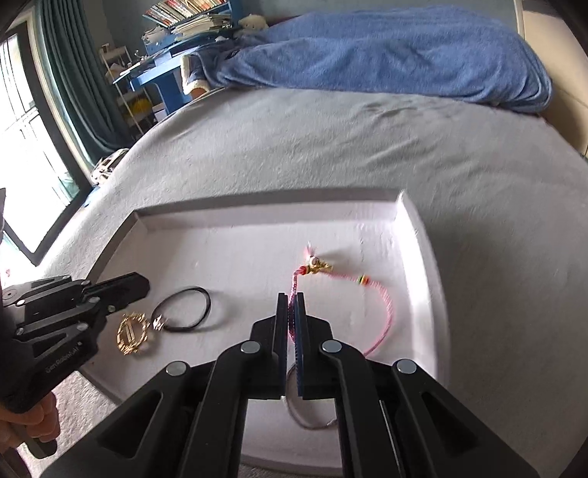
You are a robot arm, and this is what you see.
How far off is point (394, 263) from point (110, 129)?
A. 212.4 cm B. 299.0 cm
A. 212.4 cm
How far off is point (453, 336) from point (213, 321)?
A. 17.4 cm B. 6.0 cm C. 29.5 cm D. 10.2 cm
A. 17.4 cm
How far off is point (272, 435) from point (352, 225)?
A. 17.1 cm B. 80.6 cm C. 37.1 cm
A. 17.1 cm
